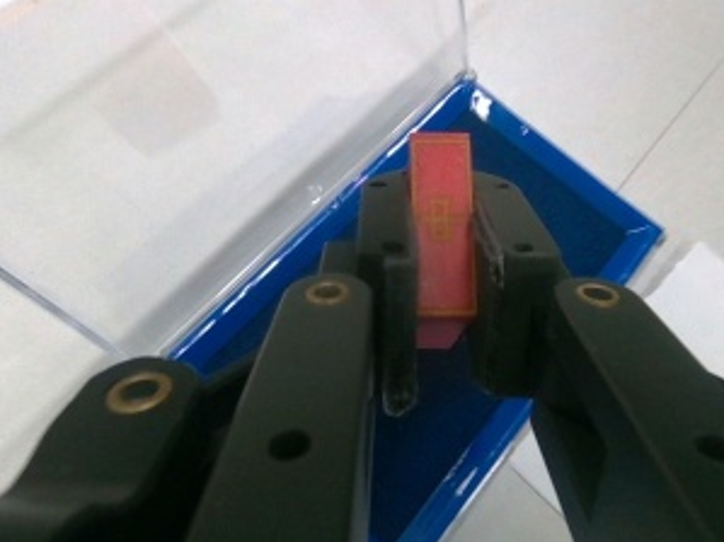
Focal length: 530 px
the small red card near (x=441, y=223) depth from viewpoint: 10.2 cm
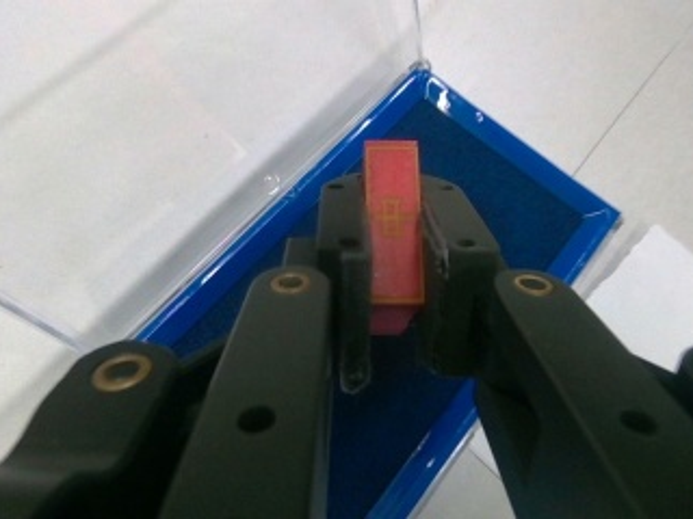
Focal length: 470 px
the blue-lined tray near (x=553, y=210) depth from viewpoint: 14.8 cm
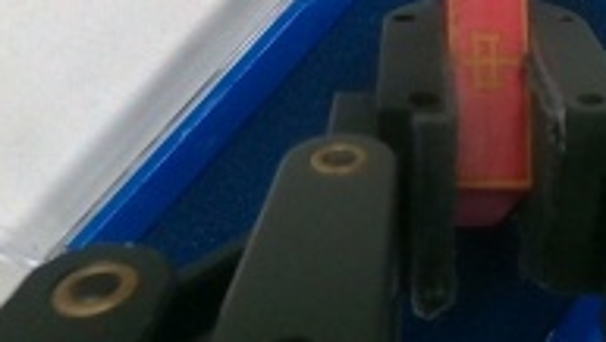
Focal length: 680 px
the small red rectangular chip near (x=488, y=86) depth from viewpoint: 9.8 cm
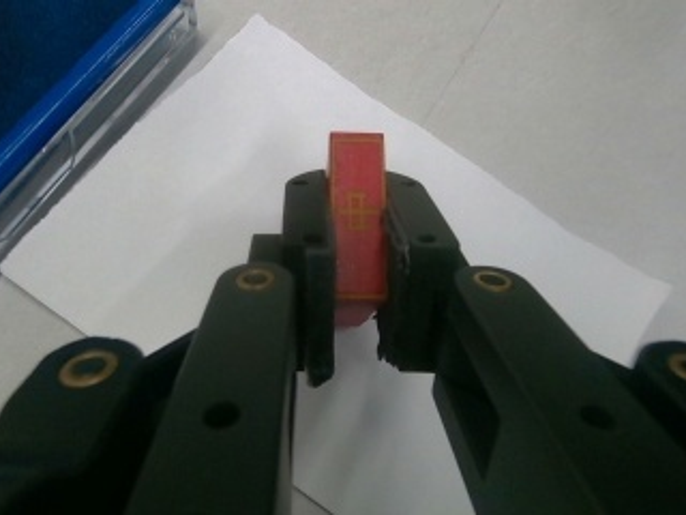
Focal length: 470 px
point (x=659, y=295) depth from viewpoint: 14.3 cm
